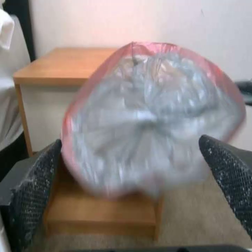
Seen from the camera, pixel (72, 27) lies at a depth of 0.667 m.
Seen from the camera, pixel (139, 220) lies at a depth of 0.598 m.
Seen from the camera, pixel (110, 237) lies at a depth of 0.612 m.
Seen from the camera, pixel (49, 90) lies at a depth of 0.415 m.
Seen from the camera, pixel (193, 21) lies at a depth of 0.683 m.
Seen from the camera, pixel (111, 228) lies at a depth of 0.607 m.
